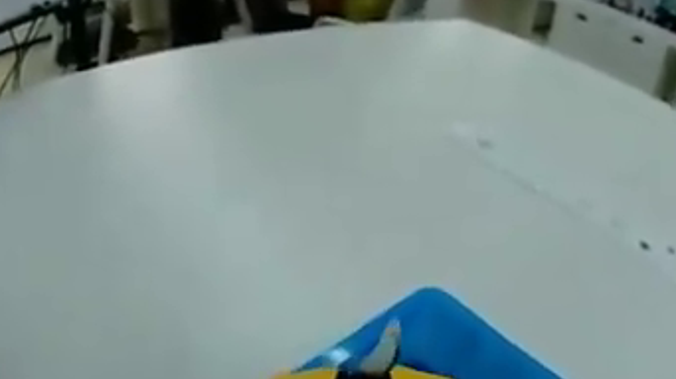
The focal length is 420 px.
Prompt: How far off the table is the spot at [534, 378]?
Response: Its height is 0.048 m.

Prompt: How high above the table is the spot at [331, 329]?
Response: It's 0.000 m up.

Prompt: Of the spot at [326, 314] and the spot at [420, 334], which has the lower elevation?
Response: The spot at [326, 314] is lower.

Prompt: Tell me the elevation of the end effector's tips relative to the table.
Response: I'd estimate 0.083 m.

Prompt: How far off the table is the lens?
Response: The camera is at 0.202 m.

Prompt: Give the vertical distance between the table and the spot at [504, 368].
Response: It's 0.043 m up.

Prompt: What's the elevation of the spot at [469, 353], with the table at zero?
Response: Its height is 0.038 m.

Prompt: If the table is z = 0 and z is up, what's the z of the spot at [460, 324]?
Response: It's 0.049 m up.

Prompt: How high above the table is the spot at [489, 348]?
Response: It's 0.048 m up.

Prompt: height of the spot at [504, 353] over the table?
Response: It's 0.050 m up.

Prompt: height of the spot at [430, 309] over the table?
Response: Its height is 0.048 m.

